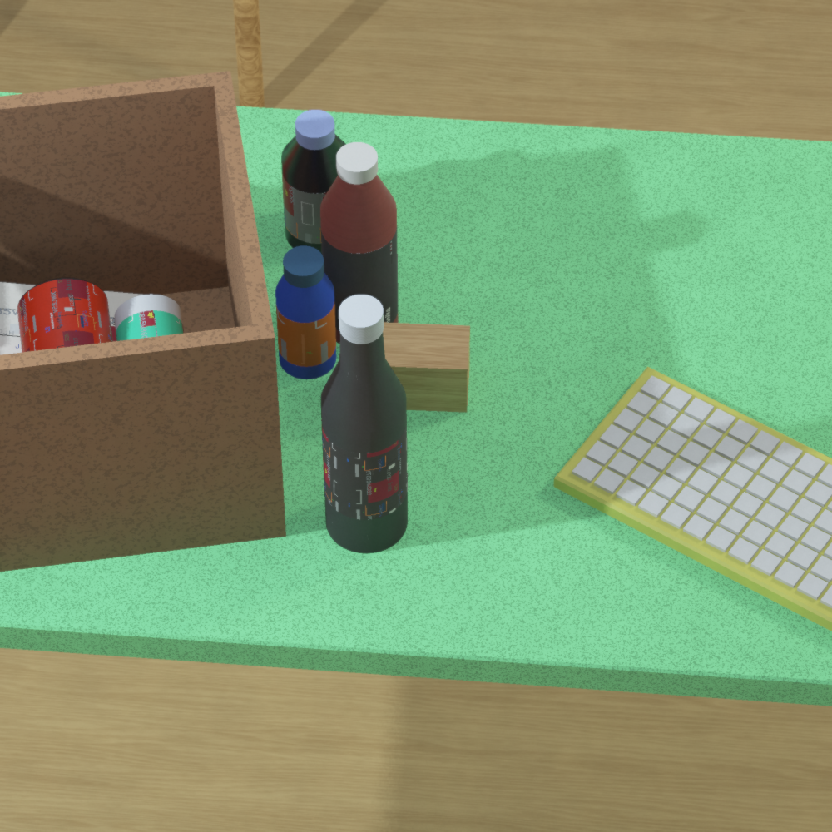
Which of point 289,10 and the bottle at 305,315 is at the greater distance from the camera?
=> point 289,10
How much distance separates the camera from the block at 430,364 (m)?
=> 2.49
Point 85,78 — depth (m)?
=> 3.89
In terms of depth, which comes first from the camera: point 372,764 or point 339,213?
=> point 339,213
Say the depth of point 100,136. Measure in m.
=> 2.46
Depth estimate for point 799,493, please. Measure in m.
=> 2.45
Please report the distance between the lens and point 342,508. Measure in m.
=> 2.41
